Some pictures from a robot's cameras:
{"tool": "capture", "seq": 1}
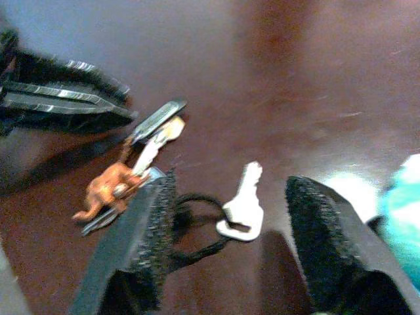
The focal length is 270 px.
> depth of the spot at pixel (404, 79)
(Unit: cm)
18.6 centimeters
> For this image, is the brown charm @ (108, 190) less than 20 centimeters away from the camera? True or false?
True
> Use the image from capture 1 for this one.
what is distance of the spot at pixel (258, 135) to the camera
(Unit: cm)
17.1 centimeters
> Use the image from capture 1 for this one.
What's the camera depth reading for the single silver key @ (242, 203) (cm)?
14.2 centimeters
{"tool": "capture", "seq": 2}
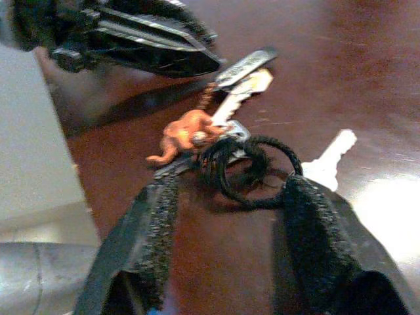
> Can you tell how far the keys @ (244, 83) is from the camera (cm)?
16.3 centimeters
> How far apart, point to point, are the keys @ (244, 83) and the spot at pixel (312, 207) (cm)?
9.9 centimeters
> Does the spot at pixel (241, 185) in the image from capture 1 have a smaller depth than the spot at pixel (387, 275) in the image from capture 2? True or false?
False
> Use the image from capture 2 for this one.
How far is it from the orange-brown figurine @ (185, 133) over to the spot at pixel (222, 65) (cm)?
7.1 centimeters
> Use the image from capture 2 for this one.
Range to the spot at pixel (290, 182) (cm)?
10.2 centimeters
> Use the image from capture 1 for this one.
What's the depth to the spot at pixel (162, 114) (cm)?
18.6 centimeters
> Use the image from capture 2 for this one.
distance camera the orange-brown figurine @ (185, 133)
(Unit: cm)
13.7 centimeters
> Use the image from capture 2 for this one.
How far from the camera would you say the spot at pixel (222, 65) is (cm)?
18.3 centimeters
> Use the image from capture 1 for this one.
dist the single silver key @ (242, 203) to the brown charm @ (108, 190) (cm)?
7.5 centimeters
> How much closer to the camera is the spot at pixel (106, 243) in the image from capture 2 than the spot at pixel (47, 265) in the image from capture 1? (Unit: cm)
6.6 centimeters
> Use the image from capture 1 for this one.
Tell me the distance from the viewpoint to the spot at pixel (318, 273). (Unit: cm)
8.0 centimeters
